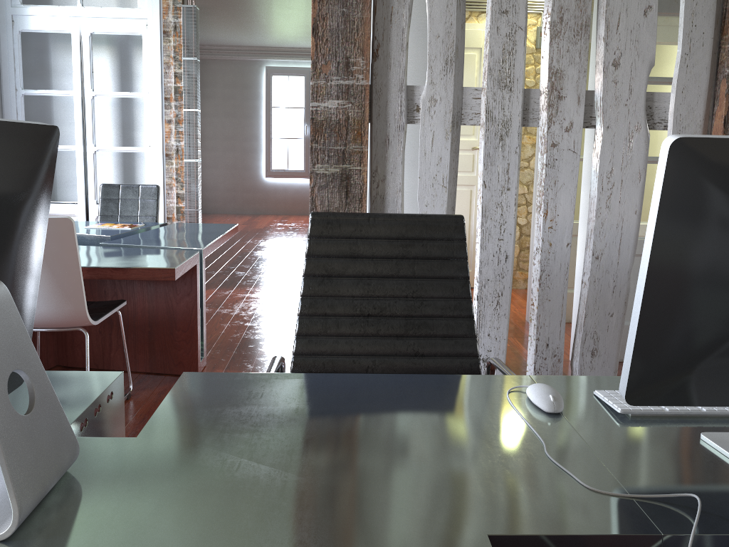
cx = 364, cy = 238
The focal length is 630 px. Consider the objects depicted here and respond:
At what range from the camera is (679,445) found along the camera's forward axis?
1.00 m

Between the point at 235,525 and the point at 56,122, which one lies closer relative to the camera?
the point at 235,525

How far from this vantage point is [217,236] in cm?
380

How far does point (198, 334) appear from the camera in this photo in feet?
10.7

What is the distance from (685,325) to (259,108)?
11.1m

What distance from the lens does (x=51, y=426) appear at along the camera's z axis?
826 millimetres

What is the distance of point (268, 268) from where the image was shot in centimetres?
636

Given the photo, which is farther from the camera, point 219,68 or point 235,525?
point 219,68

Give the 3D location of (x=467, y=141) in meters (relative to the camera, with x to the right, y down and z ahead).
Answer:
(0.89, -0.84, 5.45)

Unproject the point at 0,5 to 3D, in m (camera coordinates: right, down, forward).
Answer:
(-2.81, -1.80, 4.87)

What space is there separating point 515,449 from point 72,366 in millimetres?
3035

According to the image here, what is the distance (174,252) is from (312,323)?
1.77 metres

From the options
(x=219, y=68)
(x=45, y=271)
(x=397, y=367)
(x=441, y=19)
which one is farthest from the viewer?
(x=219, y=68)

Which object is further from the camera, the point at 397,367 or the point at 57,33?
the point at 57,33

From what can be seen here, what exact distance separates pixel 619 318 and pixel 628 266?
176 millimetres

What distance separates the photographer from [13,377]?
96 cm

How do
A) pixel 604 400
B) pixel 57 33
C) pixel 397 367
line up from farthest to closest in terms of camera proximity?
pixel 57 33 > pixel 397 367 > pixel 604 400

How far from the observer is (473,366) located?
1.64 m

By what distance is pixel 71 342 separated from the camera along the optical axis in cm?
337

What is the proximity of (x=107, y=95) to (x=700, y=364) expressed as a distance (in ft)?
16.3

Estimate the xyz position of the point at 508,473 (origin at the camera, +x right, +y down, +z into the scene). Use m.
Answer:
(0.21, 0.34, 0.90)

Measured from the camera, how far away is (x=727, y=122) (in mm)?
1964

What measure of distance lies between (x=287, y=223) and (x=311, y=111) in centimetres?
854
